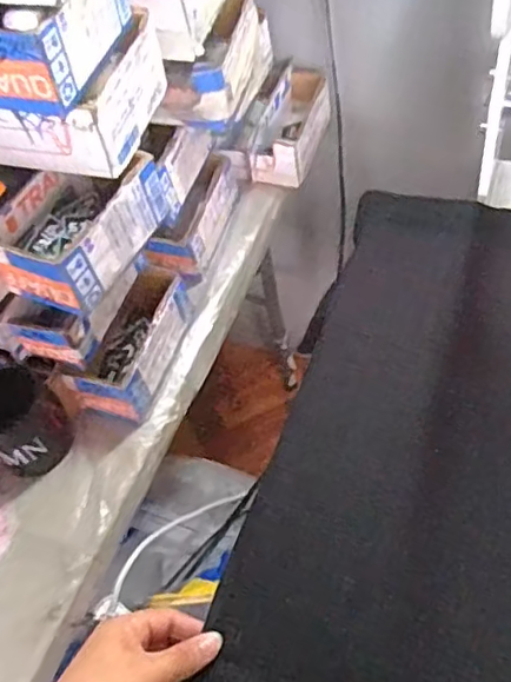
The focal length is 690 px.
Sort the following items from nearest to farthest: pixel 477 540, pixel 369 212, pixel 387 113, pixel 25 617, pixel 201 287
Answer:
pixel 477 540 < pixel 25 617 < pixel 369 212 < pixel 201 287 < pixel 387 113

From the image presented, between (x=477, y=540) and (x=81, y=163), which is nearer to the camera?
(x=477, y=540)

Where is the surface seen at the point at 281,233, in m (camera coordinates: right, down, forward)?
(0.051, -0.202, 1.291)

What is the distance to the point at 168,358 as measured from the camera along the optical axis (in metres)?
0.83

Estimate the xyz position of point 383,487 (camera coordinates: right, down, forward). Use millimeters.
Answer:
(106, 120, 568)

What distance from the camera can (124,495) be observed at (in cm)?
76.2

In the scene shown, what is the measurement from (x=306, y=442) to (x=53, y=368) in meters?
0.30

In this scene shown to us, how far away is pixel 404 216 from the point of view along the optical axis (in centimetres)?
72.9

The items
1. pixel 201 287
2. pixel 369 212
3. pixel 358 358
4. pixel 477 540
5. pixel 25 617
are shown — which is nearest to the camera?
pixel 477 540

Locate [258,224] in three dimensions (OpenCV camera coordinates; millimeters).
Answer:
(5, -164, 968)

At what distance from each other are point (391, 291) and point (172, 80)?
39.0 centimetres

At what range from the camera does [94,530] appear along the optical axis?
2.411ft

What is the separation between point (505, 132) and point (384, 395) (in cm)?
51.7

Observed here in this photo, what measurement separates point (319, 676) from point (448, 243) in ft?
1.36

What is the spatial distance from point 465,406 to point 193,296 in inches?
15.94

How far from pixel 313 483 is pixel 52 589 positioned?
306 millimetres

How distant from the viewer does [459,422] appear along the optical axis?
0.59m

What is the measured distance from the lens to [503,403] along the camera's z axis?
0.59 metres

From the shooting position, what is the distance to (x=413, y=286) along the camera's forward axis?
2.196 ft

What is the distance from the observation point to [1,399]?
77.1 centimetres

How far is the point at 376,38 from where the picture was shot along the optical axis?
92.1 centimetres

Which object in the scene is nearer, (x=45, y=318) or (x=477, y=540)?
(x=477, y=540)

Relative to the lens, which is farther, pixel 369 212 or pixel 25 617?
pixel 369 212
